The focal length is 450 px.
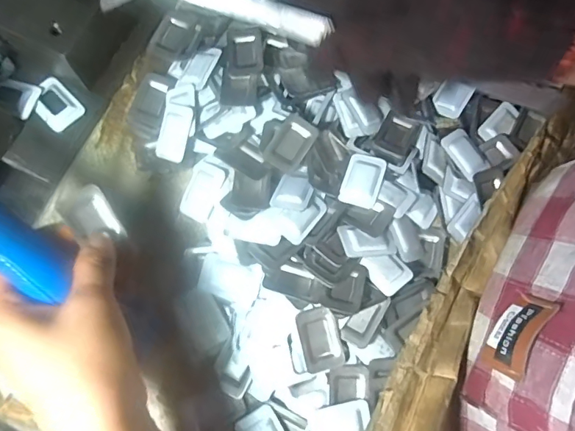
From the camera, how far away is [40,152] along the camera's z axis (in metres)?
0.312

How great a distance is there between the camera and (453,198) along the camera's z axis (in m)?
0.336

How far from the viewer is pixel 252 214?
12.05 inches

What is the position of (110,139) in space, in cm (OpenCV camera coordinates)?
(-12.9, -5.5, 33.0)

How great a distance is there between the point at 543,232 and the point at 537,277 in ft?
0.106

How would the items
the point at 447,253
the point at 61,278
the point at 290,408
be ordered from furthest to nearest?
the point at 447,253 → the point at 290,408 → the point at 61,278

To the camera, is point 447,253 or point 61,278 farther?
point 447,253

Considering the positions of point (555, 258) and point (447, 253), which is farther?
point (447, 253)

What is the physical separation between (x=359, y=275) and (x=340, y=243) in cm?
2.6

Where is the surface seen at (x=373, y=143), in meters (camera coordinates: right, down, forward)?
(0.064, -0.054, 0.337)

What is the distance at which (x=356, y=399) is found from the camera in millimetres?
295

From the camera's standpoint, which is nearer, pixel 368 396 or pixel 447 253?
pixel 368 396

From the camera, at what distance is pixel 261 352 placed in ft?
0.965

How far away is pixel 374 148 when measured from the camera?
338 mm

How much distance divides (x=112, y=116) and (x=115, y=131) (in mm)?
11

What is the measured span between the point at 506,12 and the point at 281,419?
0.875 feet

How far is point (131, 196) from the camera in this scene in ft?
1.085

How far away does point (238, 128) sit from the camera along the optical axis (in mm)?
328

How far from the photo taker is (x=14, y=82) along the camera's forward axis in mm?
322

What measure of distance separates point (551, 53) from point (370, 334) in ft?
0.640

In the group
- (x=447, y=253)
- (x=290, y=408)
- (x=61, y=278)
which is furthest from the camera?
(x=447, y=253)

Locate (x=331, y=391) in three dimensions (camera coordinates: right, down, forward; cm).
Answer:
(2.9, 11.5, 29.6)
